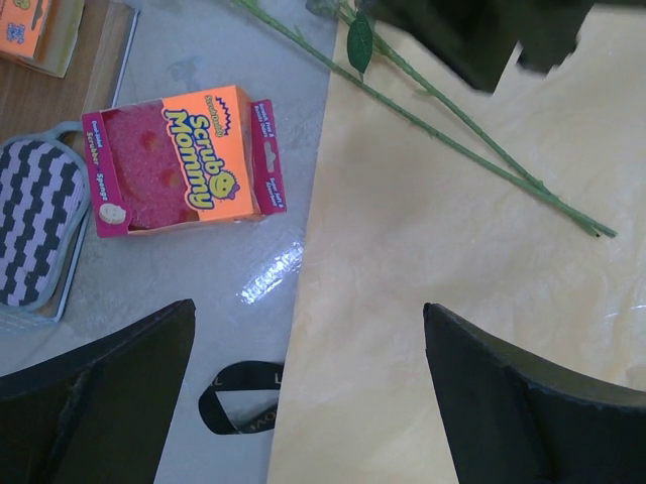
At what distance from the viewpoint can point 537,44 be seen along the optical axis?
12.9 centimetres

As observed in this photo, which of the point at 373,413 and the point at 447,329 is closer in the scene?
the point at 447,329

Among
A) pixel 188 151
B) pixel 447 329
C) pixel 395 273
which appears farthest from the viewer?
pixel 395 273

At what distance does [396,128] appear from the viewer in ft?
1.091

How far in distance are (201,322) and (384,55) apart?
282 mm

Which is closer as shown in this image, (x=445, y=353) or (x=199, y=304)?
(x=445, y=353)

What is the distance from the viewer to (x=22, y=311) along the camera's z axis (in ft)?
1.122

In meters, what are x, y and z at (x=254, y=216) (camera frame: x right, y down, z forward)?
(-0.061, -0.024, 0.322)

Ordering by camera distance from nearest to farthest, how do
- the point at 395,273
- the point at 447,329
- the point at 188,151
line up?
the point at 447,329
the point at 188,151
the point at 395,273

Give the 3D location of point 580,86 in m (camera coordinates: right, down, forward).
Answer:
(0.205, -0.130, 0.317)

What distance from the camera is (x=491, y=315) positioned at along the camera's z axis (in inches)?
12.84

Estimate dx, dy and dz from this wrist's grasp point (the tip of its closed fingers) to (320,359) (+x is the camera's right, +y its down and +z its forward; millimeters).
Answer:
(0, 74, 191)

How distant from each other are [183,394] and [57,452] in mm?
309

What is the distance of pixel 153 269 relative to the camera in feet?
1.169

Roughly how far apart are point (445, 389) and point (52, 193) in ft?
1.165

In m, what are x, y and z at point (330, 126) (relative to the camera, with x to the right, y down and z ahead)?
(0.001, -0.102, 0.338)

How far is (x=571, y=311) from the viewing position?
0.319m

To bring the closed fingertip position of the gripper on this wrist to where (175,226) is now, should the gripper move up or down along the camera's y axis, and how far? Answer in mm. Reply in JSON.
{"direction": "up", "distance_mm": 40}

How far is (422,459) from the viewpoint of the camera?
1.091 ft

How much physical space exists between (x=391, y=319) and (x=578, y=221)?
17.3 centimetres

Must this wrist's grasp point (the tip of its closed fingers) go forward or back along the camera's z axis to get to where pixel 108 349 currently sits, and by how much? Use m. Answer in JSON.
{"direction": "back", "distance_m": 0.054}

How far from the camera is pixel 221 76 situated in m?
0.349

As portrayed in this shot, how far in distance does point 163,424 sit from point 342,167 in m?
0.257

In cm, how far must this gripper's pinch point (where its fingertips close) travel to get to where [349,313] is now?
19.4

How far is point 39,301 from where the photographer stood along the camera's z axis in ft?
1.108

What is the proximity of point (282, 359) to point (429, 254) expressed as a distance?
0.514 feet

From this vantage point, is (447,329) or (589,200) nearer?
(447,329)
